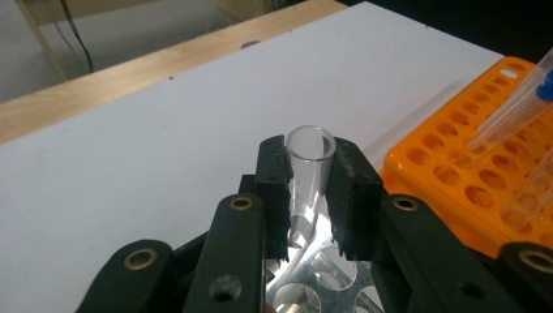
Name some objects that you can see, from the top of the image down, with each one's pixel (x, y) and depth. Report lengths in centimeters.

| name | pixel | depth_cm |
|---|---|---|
| plastic tube blue cap | [544, 90] | 15.2 |
| orange test tube rack | [470, 201] | 17.8 |

